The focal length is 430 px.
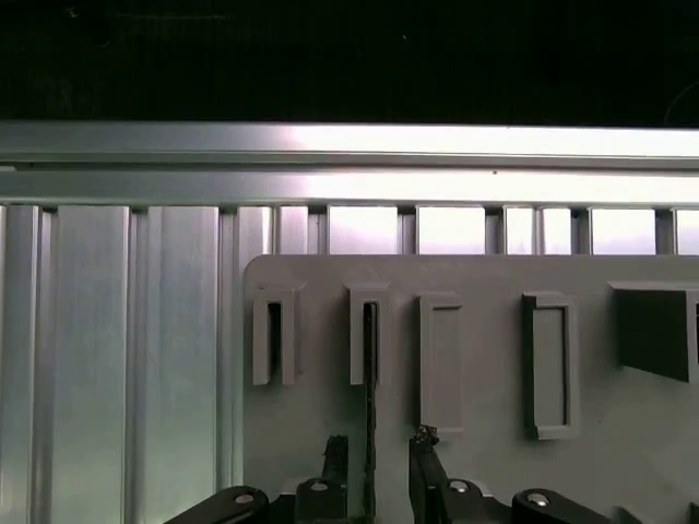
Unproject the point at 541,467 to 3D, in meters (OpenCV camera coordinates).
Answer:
(0.083, 0.086, 0.185)

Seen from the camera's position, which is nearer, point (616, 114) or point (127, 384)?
point (127, 384)

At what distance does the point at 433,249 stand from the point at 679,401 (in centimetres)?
12.7

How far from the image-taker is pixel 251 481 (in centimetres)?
18.3

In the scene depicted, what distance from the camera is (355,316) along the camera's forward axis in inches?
6.45

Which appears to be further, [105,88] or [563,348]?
[105,88]

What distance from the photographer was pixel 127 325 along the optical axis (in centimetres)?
18.7

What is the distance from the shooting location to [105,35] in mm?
968

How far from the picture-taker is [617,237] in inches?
7.70

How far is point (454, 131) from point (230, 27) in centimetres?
97.6

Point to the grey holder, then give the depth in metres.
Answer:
(296, 437), 0.183 metres

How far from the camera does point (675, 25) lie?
1031mm

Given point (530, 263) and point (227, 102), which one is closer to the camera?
point (530, 263)

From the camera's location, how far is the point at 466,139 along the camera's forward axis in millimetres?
194

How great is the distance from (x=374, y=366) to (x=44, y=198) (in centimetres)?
15.9

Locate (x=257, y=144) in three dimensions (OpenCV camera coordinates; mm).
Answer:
(-40, -54, 190)

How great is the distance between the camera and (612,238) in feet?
0.641

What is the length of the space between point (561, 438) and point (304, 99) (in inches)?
37.06
